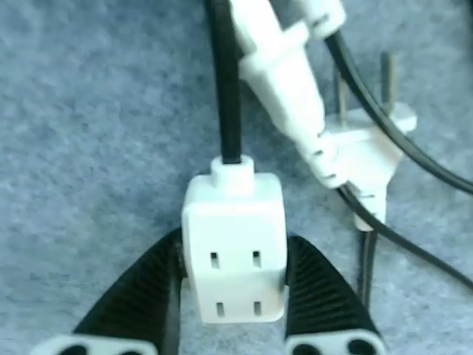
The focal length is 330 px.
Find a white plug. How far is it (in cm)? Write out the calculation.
Location: (233, 221)
Endpoints: (183, 242), (285, 237)
Size in pixels = sqrt((285 - 183)^2 + (242 - 237)^2) = 102 px
True size ≈ 2.9 cm
Depth = focal length * true size / size in pixels = 330 * 2.9 / 102 = 9.4 cm
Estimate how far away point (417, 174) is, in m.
0.10
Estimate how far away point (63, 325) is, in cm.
14.4
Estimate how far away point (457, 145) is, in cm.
9.8
